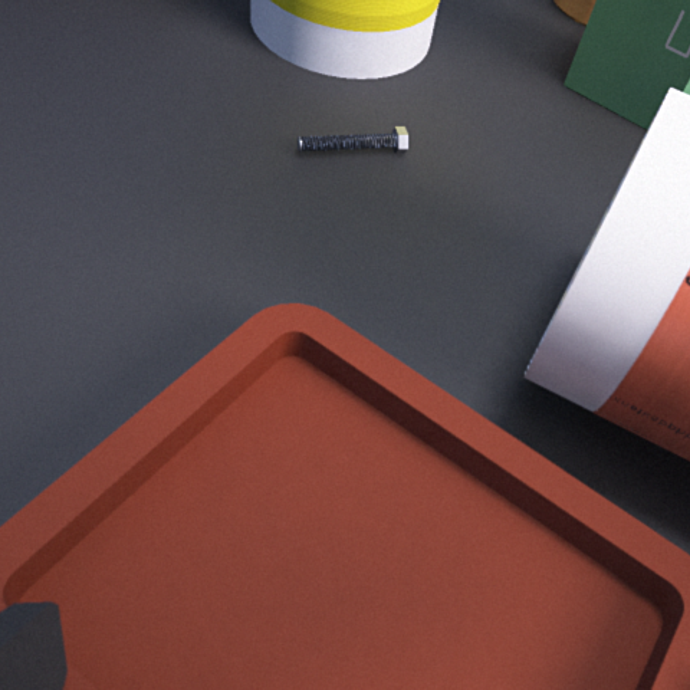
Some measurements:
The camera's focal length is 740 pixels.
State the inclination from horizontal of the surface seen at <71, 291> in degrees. Roughly 0 degrees
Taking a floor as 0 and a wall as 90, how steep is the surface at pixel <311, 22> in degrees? Roughly 88 degrees
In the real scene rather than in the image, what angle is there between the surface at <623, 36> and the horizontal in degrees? Roughly 90 degrees
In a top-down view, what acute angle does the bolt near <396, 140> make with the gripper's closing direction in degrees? Roughly 15 degrees
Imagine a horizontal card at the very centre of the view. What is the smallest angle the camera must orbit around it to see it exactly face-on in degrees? Roughly 38 degrees
